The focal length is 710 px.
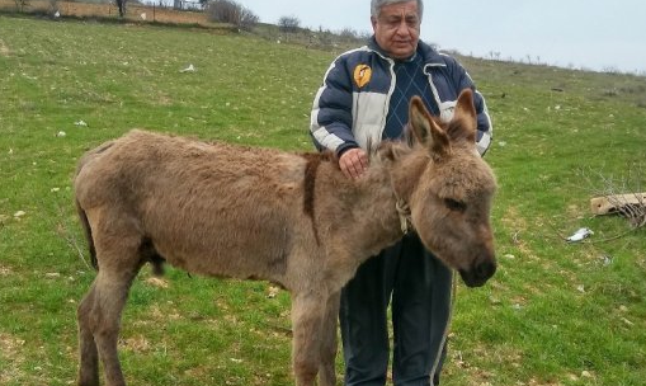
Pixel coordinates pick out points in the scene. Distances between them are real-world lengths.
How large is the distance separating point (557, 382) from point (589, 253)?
4170 mm

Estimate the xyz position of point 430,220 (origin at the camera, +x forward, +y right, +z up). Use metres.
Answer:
(4.16, 0.63, -0.16)

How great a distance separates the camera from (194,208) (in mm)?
4633

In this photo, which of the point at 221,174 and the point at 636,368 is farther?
the point at 636,368

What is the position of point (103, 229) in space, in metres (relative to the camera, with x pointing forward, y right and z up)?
(4.69, -1.42, -0.23)

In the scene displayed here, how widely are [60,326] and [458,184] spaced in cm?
400

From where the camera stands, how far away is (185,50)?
110 feet

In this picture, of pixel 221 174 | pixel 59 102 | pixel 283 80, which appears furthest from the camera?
pixel 283 80

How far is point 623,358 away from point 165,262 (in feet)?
14.0

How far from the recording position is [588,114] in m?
21.7

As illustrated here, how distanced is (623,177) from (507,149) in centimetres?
473

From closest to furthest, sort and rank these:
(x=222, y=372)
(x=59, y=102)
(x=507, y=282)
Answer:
1. (x=222, y=372)
2. (x=507, y=282)
3. (x=59, y=102)

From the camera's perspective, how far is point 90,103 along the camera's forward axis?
18995mm

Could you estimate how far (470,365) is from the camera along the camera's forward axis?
20.2 ft

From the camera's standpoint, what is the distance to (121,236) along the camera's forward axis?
469 cm

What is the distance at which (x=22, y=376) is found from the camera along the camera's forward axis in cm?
534

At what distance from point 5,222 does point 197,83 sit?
1503cm

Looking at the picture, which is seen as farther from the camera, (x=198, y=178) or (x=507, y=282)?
(x=507, y=282)

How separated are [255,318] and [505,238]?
4.68 m

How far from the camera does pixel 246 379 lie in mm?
5609

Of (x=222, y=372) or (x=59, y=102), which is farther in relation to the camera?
(x=59, y=102)

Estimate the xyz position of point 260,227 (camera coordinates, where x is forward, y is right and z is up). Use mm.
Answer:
(4557, -394, -222)

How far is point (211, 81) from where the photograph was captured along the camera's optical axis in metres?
24.5
